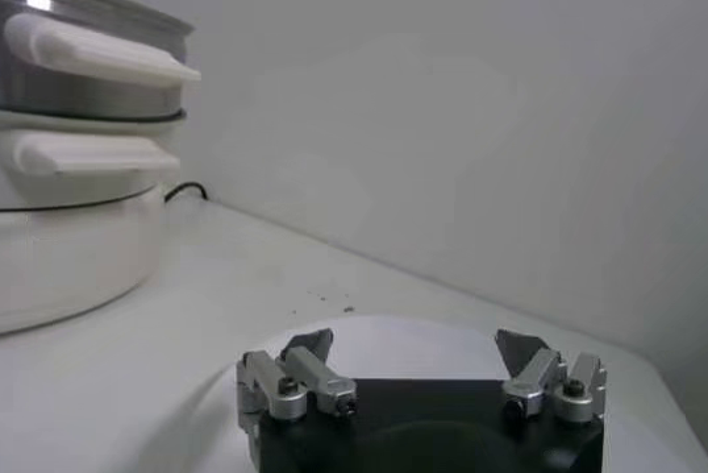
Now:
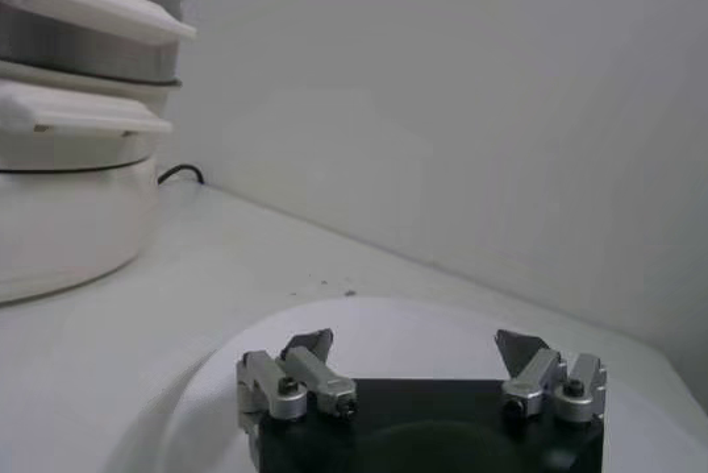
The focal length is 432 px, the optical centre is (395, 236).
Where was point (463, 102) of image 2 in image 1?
[458, 121]
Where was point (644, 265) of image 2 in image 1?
[634, 278]
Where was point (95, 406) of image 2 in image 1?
[112, 427]
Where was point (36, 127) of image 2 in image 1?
[56, 172]
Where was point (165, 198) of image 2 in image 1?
[170, 217]
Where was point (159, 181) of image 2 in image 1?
[166, 200]
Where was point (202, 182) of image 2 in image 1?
[206, 198]
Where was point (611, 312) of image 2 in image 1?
[603, 323]
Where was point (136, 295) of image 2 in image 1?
[146, 317]
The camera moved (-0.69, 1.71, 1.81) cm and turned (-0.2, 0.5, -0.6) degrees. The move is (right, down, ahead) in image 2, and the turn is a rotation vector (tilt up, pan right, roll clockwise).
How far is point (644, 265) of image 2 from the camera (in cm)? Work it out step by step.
Same point in image 1: (634, 278)
Lens distortion: small
With the camera's turn undone = (634, 278) rotated by (0.2, -0.5, 0.6) degrees = (629, 279)
Disparity in x = 629 - 644 = -15 px
Pixels from centre = 629 - 395 = 234 px
Depth = (focal length × move right - pixels from centre × move ahead) / disparity = (432 × (-0.69) - 234 × 1.81) / (-15) = (-298.08 - 423.54) / (-15) = -721.62 / (-15) = 48.1 cm
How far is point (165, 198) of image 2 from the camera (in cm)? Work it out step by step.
Same point in image 1: (170, 217)
Lens distortion: small
With the camera's turn undone = (170, 217) rotated by (0.2, -0.5, 0.6) degrees = (165, 213)
Disparity in y = 213 - 198 = 15 px
Pixels from centre = 213 - 236 = -23 px
Depth = (focal length × move down - pixels from centre × move ahead) / disparity = (432 × 1.71 - (-23) × 1.81) / 15 = (738.72 - (-41.63)) / 15 = 780.35 / 15 = 52.0 cm
